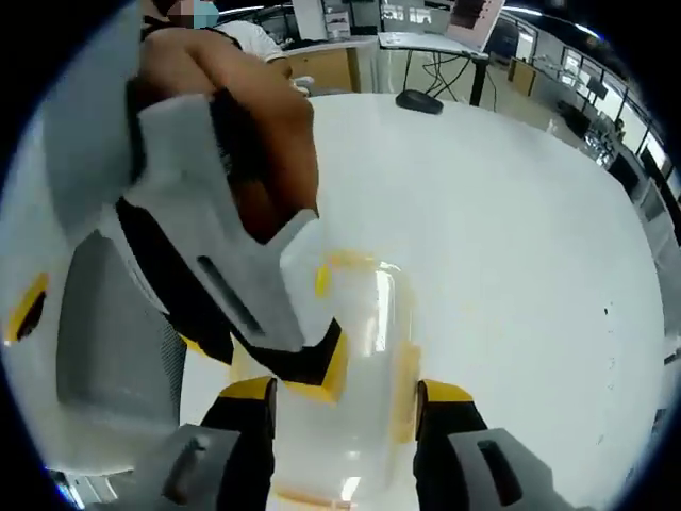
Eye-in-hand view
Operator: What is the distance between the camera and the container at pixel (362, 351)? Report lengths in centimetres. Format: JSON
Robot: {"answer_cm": 19.5}
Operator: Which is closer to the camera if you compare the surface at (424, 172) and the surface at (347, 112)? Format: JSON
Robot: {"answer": "surface at (424, 172)"}
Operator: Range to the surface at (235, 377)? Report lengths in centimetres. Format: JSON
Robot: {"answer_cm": 19.6}
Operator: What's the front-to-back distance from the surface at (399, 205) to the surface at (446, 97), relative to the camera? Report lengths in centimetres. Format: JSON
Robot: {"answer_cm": 123.7}
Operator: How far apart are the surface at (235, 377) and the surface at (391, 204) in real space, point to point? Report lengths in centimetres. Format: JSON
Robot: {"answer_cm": 26.1}
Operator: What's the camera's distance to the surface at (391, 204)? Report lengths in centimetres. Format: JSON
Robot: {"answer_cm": 25.6}
